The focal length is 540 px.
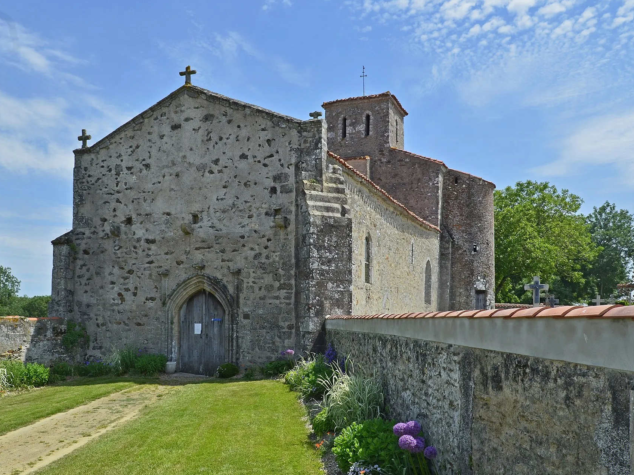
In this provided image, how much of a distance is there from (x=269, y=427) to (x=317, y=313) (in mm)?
4829

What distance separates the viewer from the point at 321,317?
13.0m

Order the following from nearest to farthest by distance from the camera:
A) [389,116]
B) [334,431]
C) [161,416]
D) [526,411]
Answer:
[526,411] < [334,431] < [161,416] < [389,116]

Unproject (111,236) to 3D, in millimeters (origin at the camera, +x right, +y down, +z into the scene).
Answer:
(-5775, -22, 15122)

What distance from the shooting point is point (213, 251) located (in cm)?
1430

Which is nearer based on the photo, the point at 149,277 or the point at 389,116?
the point at 149,277

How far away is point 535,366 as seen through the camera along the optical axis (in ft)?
12.2

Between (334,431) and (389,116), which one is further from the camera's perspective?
(389,116)

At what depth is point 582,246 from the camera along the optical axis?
122 feet

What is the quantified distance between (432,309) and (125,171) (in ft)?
49.9

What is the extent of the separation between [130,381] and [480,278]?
57.3 feet

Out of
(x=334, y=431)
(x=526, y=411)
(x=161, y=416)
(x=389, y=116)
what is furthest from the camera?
(x=389, y=116)

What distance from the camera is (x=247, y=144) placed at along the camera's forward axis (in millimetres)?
14302

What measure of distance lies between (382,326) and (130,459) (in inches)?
150

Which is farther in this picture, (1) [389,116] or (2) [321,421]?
(1) [389,116]

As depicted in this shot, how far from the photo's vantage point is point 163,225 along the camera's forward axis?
14.7 meters

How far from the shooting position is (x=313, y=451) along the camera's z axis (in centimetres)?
705

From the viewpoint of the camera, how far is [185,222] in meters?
14.5

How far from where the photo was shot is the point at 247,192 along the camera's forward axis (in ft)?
46.5

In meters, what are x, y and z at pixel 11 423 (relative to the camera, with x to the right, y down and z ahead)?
(-5.36, 3.26, 9.39)

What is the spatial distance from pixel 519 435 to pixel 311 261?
942 cm

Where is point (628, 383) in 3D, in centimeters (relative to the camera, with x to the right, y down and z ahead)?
(166, 78, 290)

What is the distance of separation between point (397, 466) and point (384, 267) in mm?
12166
